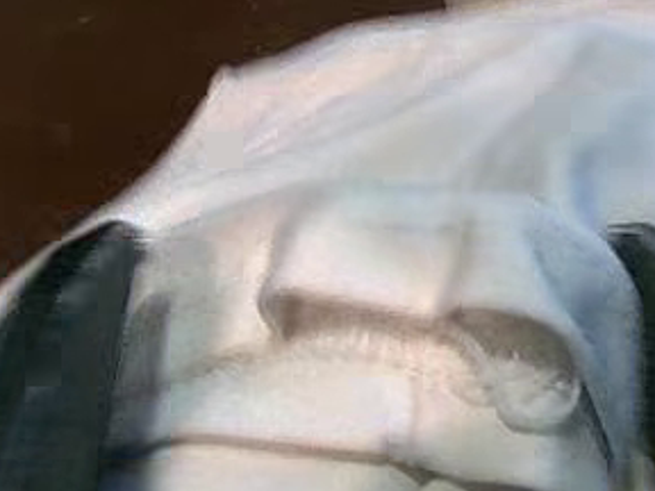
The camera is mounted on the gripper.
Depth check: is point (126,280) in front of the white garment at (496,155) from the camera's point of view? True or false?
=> True.
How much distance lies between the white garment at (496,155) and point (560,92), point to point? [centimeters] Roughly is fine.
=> Approx. 2 centimeters.
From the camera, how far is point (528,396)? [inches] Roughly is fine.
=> Approx. 4 inches.
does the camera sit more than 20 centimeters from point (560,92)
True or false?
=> False.
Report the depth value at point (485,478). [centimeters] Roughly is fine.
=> Approx. 9 centimeters.
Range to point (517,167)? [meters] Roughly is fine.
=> Approx. 0.13 meters.
